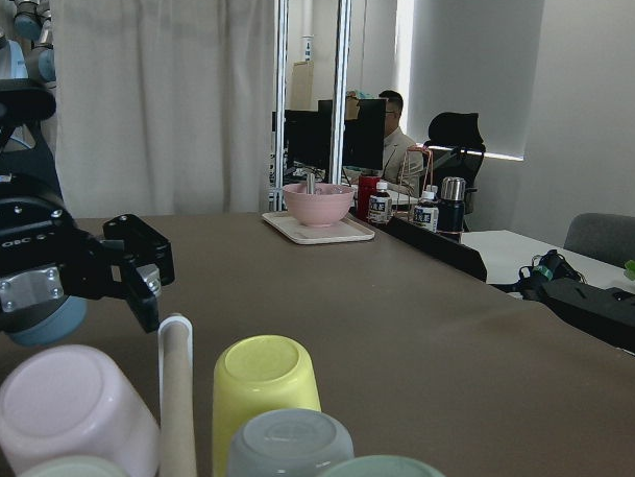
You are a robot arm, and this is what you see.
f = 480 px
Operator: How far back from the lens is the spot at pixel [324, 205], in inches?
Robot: 48 in
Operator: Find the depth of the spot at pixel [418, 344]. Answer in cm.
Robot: 66 cm
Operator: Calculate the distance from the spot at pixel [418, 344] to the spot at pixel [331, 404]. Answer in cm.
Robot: 19 cm
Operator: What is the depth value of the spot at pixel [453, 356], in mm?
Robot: 631 mm
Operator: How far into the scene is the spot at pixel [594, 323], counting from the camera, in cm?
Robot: 74 cm
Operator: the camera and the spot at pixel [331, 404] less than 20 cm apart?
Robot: no
